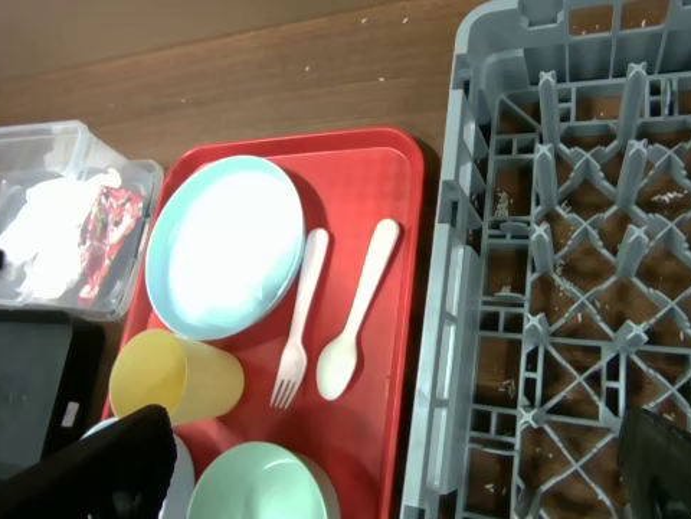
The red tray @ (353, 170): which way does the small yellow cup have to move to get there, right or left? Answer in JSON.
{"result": "right"}
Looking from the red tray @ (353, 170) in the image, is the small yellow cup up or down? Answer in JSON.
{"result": "down"}
